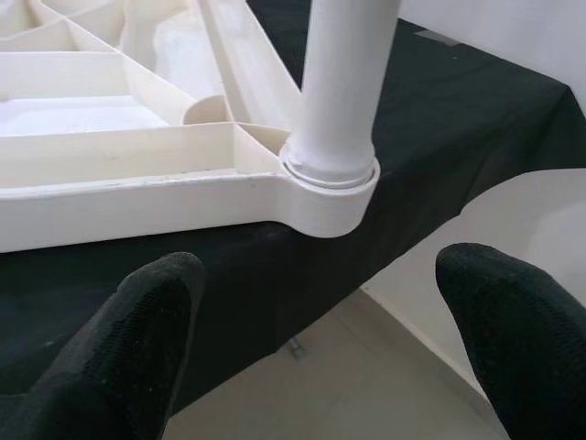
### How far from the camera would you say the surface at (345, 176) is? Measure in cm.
The depth is 20.7 cm.

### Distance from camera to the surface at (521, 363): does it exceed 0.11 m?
no

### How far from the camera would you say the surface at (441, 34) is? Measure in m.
That's 0.551 m.

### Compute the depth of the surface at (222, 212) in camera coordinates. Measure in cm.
About 22.0 cm from the camera.

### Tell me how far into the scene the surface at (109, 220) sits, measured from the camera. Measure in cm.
The camera is 19.9 cm from the surface at (109, 220).

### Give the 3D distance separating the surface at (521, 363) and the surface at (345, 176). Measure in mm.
Estimated: 147 mm.

